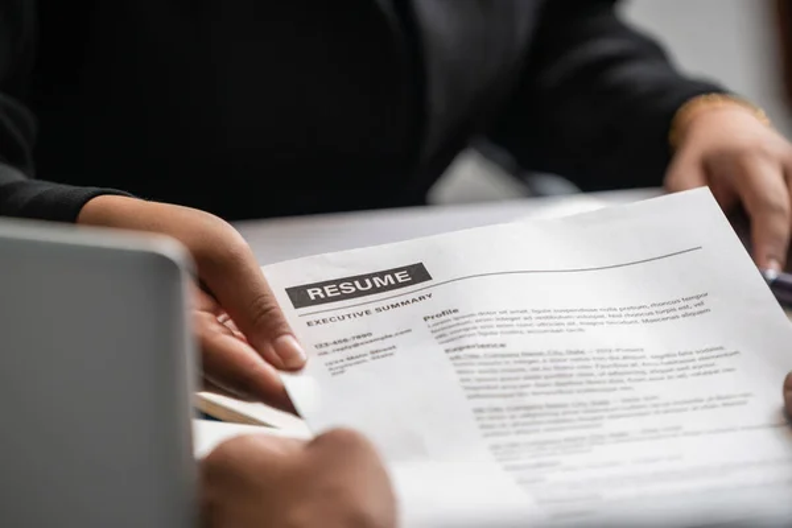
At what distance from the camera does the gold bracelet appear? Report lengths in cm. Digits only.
90.8
